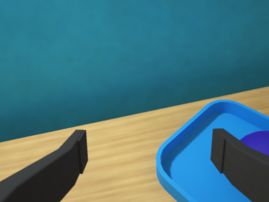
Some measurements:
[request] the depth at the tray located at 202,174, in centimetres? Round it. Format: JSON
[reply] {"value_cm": 24}
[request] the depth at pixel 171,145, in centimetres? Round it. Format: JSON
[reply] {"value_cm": 26}
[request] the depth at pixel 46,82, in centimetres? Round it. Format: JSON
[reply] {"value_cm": 32}
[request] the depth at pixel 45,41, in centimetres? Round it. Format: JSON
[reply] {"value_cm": 28}
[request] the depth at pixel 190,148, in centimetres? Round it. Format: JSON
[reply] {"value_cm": 26}
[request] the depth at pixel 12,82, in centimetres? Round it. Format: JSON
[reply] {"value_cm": 31}
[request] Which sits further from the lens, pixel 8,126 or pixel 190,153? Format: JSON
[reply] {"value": "pixel 8,126"}
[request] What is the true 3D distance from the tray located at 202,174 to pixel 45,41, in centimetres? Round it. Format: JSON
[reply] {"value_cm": 26}
